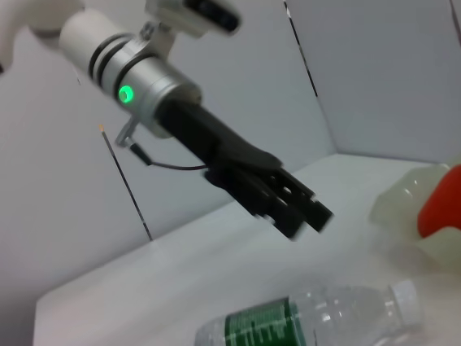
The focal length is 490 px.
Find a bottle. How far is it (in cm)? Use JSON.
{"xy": [318, 317], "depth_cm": 37.6}
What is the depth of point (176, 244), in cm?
81.3
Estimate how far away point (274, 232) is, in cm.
71.0
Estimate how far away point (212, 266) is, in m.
0.67
